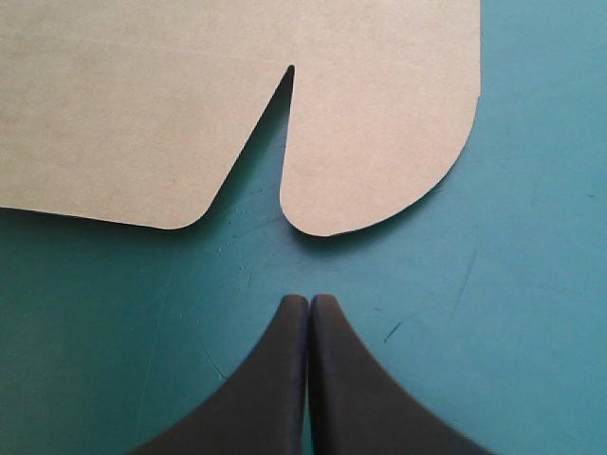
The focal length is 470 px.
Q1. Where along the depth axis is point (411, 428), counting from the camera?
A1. ~66 millimetres

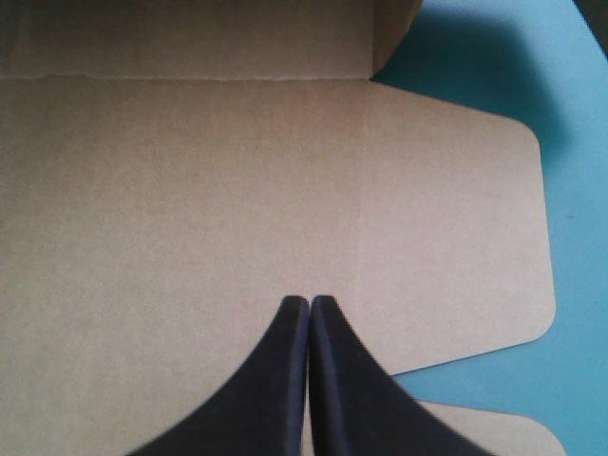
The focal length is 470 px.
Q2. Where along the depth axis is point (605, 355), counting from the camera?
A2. ~193 millimetres

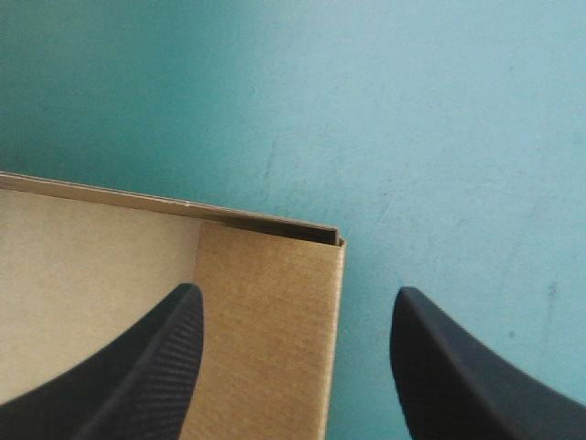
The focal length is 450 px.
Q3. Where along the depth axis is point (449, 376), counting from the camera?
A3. ~83 millimetres

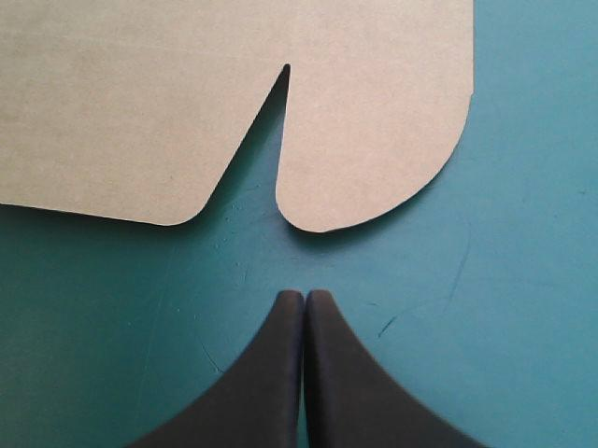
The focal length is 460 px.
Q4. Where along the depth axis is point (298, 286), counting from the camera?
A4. ~182 millimetres

